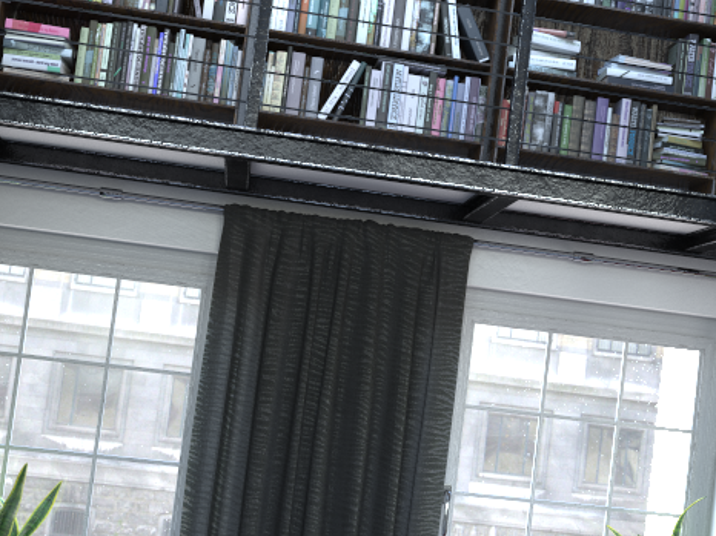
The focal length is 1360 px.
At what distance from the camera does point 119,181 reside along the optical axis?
517cm

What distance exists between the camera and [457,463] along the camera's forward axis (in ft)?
17.5

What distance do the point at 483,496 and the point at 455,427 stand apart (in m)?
0.30

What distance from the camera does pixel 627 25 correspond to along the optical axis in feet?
17.2

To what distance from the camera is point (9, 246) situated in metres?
5.24

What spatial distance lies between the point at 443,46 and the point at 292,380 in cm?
136

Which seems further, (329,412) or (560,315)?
(560,315)

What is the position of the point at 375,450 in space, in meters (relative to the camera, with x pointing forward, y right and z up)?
(5.07, 0.07, -0.68)

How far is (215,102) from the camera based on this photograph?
4.95m

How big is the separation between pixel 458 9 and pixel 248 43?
817mm

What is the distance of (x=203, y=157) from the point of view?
4.88 metres

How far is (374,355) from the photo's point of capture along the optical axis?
5.08m

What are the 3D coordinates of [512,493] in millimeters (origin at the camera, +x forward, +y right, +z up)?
(5348, 612, -896)

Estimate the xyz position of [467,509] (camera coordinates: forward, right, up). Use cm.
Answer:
(533, 43, -95)

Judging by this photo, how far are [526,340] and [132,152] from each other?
1.68m

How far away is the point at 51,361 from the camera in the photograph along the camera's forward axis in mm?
5236

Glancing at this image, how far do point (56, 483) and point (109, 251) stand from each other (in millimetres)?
892

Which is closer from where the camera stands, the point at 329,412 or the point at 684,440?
the point at 329,412

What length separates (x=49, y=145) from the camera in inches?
199

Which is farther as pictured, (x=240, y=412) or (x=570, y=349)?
(x=570, y=349)

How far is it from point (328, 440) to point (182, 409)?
1.98ft
